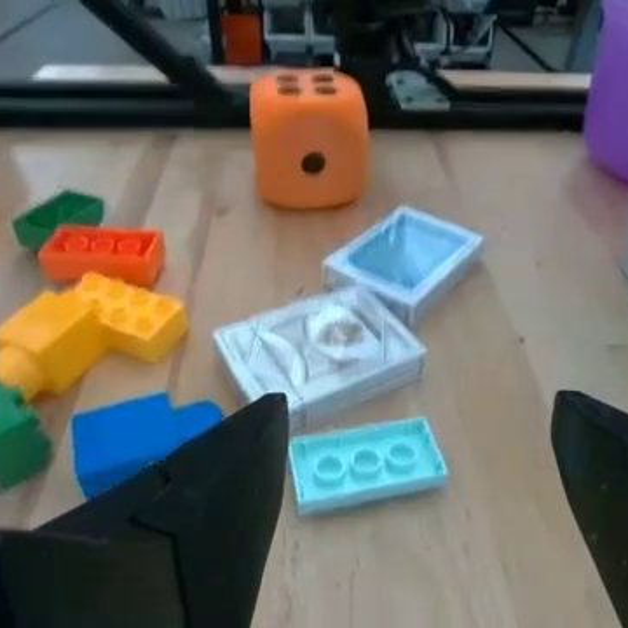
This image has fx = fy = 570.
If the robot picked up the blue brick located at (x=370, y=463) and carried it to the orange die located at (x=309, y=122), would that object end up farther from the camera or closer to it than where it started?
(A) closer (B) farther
(B)

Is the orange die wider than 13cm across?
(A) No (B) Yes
(A)

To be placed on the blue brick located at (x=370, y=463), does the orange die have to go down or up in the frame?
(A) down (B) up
(A)

